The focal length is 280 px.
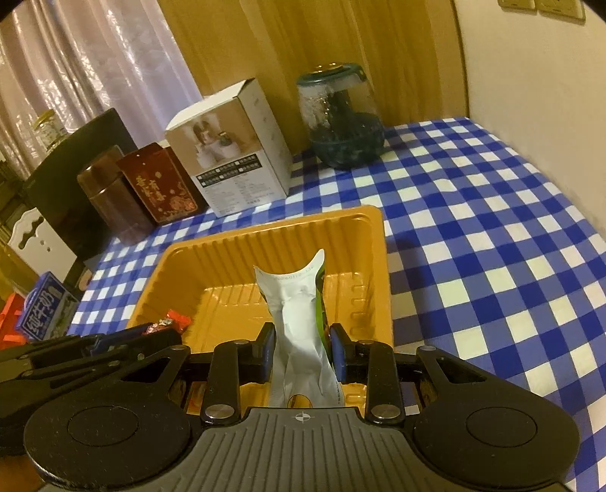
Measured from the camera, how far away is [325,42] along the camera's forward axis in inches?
14.95

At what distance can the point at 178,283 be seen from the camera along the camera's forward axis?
336 mm

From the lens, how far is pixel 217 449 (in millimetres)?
45

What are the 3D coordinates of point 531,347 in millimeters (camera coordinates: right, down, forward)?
(199, 74, 179)

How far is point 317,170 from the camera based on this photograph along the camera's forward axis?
470 mm

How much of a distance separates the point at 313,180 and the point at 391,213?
0.160m

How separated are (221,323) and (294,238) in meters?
0.131

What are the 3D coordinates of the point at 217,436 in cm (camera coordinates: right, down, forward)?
(-1.7, 3.6, 4.9)

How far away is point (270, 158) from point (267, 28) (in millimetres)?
245

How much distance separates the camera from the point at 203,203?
0.513 meters

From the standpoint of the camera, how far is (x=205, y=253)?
0.330 metres

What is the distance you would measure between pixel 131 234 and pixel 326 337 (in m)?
0.523

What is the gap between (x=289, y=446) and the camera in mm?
47

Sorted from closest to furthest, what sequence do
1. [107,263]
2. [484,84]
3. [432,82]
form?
[484,84], [432,82], [107,263]

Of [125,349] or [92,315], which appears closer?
[125,349]

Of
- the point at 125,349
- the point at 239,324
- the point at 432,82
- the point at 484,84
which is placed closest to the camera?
the point at 125,349

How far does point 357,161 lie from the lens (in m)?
0.426

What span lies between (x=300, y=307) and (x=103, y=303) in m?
0.455

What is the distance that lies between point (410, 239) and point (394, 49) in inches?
14.46

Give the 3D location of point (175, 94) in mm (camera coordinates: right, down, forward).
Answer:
(-626, -832, 1119)

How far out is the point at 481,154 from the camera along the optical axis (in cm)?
37.0

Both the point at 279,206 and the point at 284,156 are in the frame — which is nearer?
the point at 279,206

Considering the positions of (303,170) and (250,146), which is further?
(303,170)
